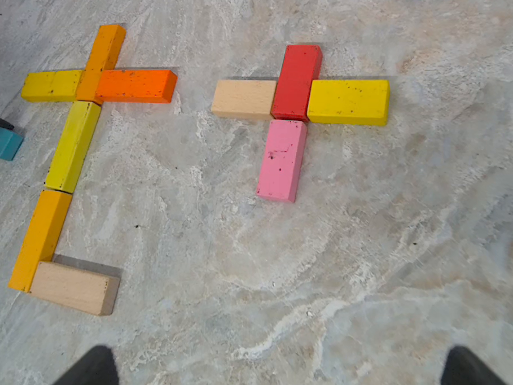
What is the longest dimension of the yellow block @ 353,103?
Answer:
~6.2 cm
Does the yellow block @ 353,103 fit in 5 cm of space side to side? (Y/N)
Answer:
Y
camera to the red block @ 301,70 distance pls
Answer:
~32.1 cm
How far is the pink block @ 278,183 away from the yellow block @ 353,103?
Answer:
~8.2 cm
